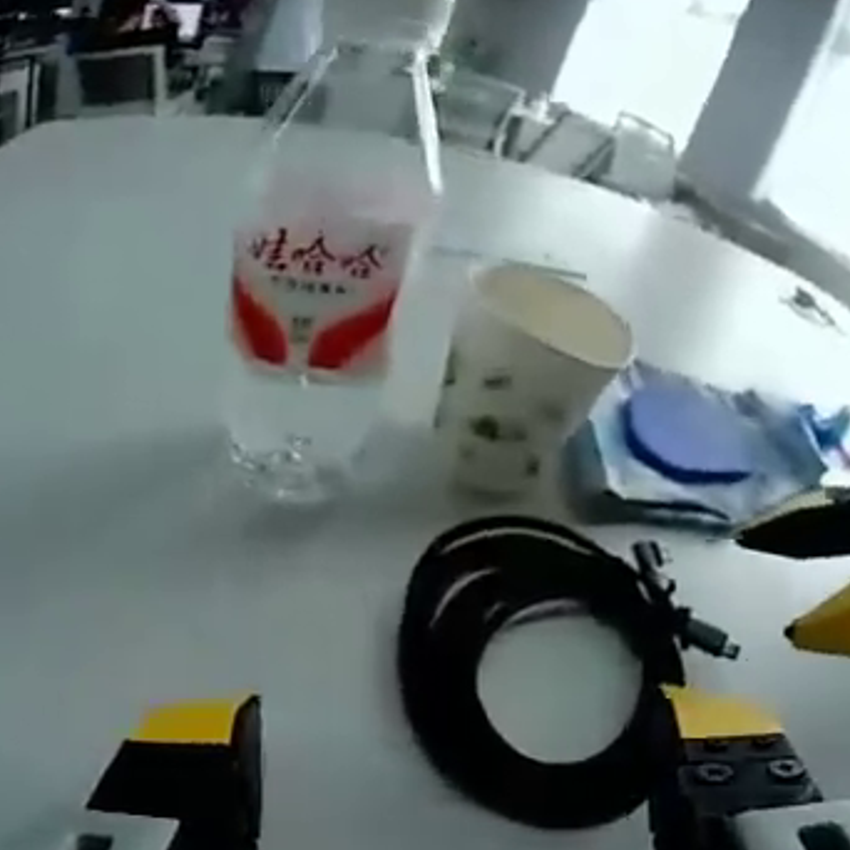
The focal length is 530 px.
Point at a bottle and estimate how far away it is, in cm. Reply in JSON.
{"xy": [329, 237], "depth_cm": 11.9}
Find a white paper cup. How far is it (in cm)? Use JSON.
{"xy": [540, 346], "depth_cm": 16.4}
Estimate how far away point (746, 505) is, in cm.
27.0
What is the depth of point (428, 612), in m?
0.169
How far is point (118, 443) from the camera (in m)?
0.188
